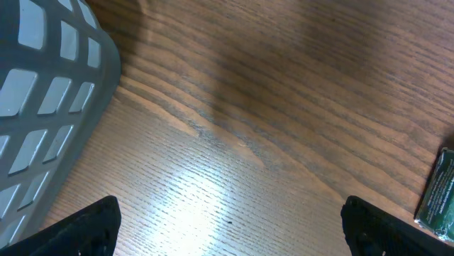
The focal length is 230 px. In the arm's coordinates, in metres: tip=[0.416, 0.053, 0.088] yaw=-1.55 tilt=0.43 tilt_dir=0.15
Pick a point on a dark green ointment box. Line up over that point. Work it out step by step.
Dark green ointment box: pixel (434, 219)
Where the gripper would land: (235, 165)
Gap right in the picture ≈ 0.150 m
Gap up in the picture ≈ -0.034 m
Picture right, in the arm's axes = (cos(yaw), sin(yaw)) = (cos(-1.55), sin(-1.55)) = (0.021, -1.000)
Picture up, in the arm's axes = (-sin(yaw), cos(yaw)) = (1.000, 0.021)
Move = gap right × picture right + gap up × picture up = 0.150 × (0.021, -1.000) + (-0.034) × (1.000, 0.021) = (-0.031, -0.151) m
New position = tip + move = (0.416, 0.053) + (-0.031, -0.151) = (0.385, -0.098) m
Length of the move = √((-0.031)² + (-0.151)²) = 0.154 m
Lined up before the move (within 0.02 m)? 0.154 ≥ 0.02, so no
